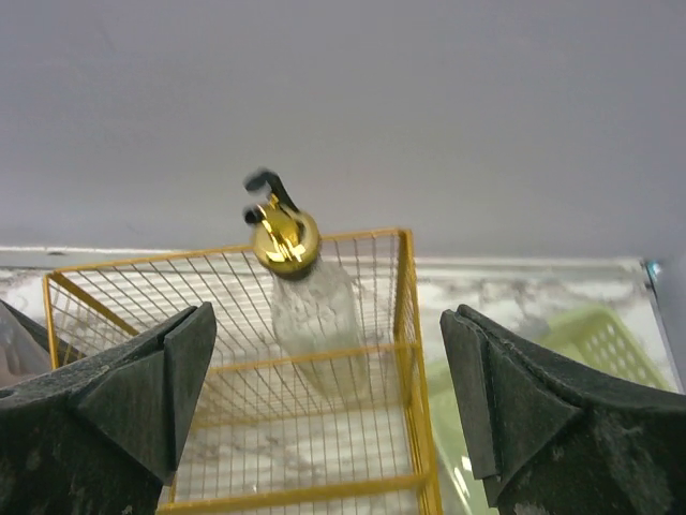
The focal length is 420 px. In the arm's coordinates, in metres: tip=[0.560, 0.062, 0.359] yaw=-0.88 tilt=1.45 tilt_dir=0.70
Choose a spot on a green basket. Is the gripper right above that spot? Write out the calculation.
Green basket: at (590, 335)
Spot straight below the gripper: (366, 458)
Gap right in the picture ≈ 0.239 m
Gap up in the picture ≈ 0.105 m
Picture right, in the arm's axes = (cos(yaw), sin(yaw)) = (cos(-0.88), sin(-0.88)) = (0.637, -0.771)
Picture up, in the arm's axes = (-sin(yaw), cos(yaw)) = (0.771, 0.637)
Move = gap right * picture right + gap up * picture up = 0.239 * (0.637, -0.771) + 0.105 * (0.771, 0.637) = (0.233, -0.117) m
New position = tip + move = (0.560, 0.062) + (0.233, -0.117) = (0.793, -0.055) m
Distance to move = sqrt(0.233^2 + (-0.117)^2) = 0.261 m
Lined up (within 0.02 m)? 0.261 >= 0.02, so no
